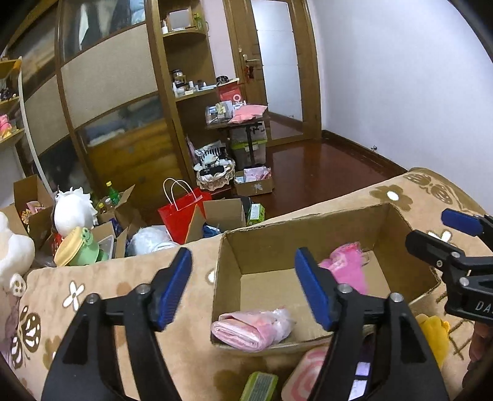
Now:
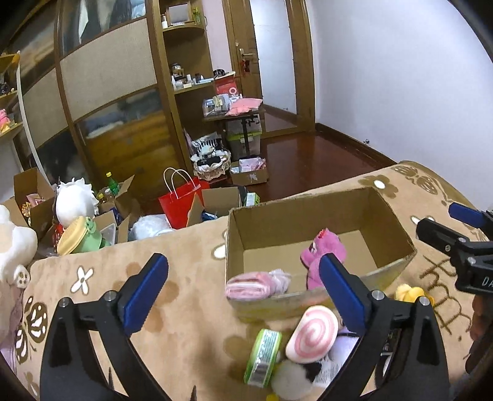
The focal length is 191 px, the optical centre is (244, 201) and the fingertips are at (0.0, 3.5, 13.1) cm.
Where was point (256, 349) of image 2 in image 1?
[247, 394]
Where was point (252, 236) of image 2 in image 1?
[251, 260]
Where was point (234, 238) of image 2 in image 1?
[226, 265]
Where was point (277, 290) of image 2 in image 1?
[275, 341]
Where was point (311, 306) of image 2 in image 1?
[314, 348]
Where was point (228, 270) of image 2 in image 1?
[217, 305]
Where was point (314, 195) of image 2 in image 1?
[322, 215]
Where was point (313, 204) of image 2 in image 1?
[321, 224]
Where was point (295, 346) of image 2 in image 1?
[292, 391]
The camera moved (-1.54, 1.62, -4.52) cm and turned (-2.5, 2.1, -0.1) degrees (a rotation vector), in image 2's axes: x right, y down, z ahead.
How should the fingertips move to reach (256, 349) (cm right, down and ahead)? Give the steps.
In image 1: (247, 394)
Lens distortion: too large to triangulate
Estimated depth ≈ 17.0 cm
Right of the camera ≈ 1.4 cm
Down from the camera ≈ 17.0 cm
From the fingertips = (right, down, depth) − fingertips = (1.4, 17.0, 17.0) − (0.0, 3.5, 13.1) = (1.4, 13.5, 3.9) cm
If I closed now, would that point be between the fingertips? no
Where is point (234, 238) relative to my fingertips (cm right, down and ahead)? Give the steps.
In image 1: (226, 265)
Lens distortion: too large to triangulate
Estimated depth ≈ 27.4 cm
Right of the camera = (x − centre x) × depth ÷ focal length = (234 − 244) × 27.4 ÷ 191 = -1.4 cm
Down from the camera = (y − centre y) × depth ÷ focal length = (238 − 201) × 27.4 ÷ 191 = 5.3 cm
From the fingertips = (right, down, depth) − fingertips = (-1.4, 5.3, 27.4) − (0.0, 3.5, 13.1) = (-1.4, 1.8, 14.3) cm
If I closed now, would that point be between the fingertips? no
